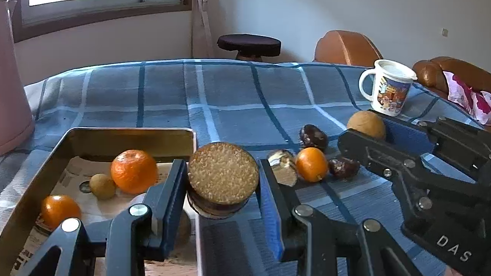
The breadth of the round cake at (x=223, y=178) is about 3.2cm.
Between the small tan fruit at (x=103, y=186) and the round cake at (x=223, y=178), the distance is 14.8cm.
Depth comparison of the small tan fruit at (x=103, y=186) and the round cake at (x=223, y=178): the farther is the small tan fruit.
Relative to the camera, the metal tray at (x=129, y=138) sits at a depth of 24.3cm.
